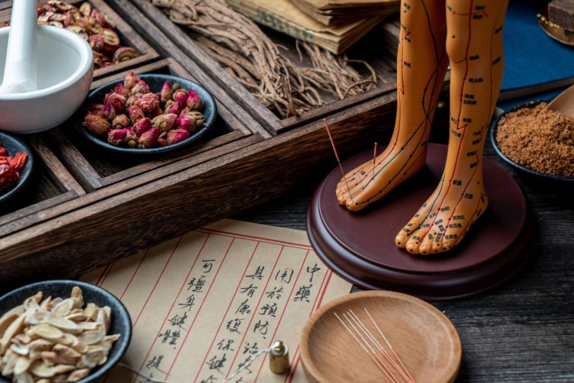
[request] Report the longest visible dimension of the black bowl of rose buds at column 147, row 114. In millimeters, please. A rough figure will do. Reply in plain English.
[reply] The object referred to as the black bowl of rose buds at column 147, row 114 is roughly 98 mm long.
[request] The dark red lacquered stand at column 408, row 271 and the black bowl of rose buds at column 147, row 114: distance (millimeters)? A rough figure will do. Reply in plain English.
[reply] The distance from the dark red lacquered stand at column 408, row 271 to the black bowl of rose buds at column 147, row 114 is 221 mm.
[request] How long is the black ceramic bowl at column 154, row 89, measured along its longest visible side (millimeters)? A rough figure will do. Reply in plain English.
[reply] End to end, the black ceramic bowl at column 154, row 89 spans about 102 mm.
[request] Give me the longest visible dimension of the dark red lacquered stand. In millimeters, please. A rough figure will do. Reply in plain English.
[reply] The length of the dark red lacquered stand is about 150 mm.
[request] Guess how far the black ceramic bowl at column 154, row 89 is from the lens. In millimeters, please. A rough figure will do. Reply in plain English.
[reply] Relative to the camera, the black ceramic bowl at column 154, row 89 sits at a depth of 743 mm.
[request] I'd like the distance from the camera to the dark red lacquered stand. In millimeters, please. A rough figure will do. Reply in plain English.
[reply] The depth at the dark red lacquered stand is 633 mm.
